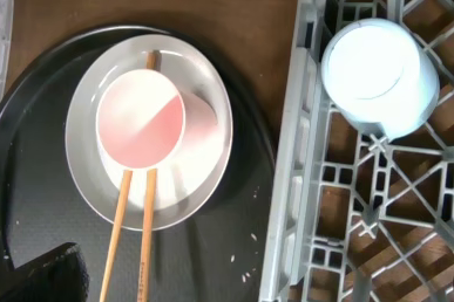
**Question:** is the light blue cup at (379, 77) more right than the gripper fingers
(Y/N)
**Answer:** Y

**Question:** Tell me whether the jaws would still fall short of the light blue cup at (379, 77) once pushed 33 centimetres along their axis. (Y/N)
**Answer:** N

